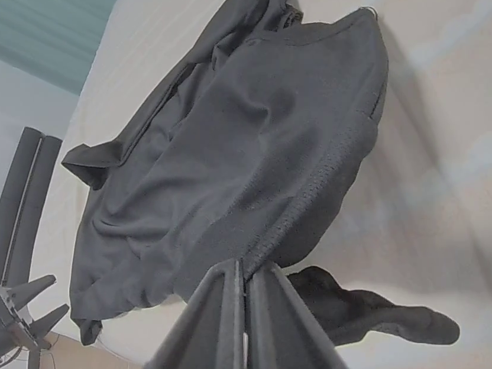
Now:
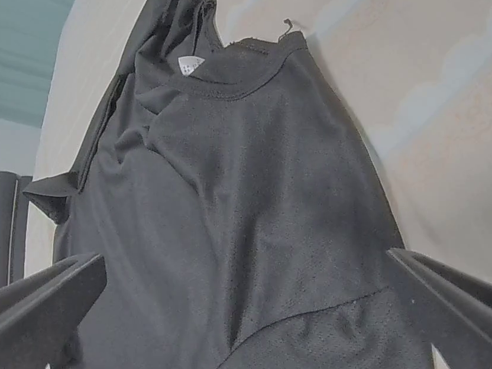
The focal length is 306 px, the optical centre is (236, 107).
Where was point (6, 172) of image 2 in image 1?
[32, 129]
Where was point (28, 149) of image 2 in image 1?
[62, 112]
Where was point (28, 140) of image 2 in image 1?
[63, 104]
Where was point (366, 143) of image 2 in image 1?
[437, 172]
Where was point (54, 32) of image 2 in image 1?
[105, 4]
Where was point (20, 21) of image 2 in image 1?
out of view
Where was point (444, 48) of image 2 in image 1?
out of view
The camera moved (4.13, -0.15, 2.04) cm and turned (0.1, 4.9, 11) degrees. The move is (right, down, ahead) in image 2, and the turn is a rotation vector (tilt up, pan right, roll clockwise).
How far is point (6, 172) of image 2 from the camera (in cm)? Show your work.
Match in image 1: (32, 129)
Lens distortion: too large to triangulate
Depth by eye: about 201.9 cm
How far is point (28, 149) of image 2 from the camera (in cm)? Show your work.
Match in image 1: (62, 112)
Lens distortion: too large to triangulate
Depth by eye: about 223.9 cm
